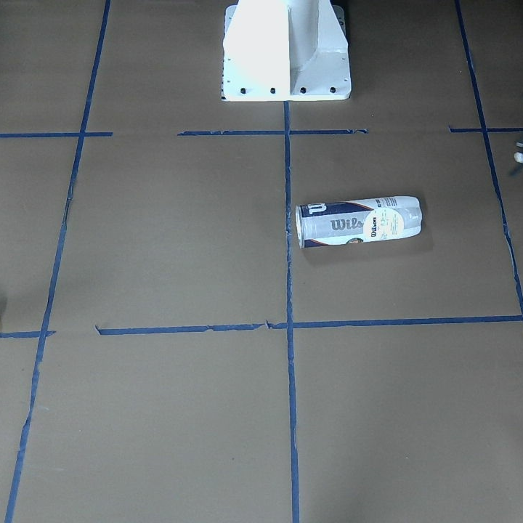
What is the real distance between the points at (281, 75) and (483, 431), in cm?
77.1
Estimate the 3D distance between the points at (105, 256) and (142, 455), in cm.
34.1
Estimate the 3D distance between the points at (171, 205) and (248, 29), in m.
0.40
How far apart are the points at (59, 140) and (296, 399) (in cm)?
67.0
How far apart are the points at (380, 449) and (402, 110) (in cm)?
66.1
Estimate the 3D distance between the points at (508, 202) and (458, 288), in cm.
21.3
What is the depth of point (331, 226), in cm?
85.0
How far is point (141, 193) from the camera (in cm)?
92.1
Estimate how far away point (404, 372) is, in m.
0.81
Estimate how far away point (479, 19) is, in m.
1.15
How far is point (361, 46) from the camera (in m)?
1.09
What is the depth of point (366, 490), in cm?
73.5
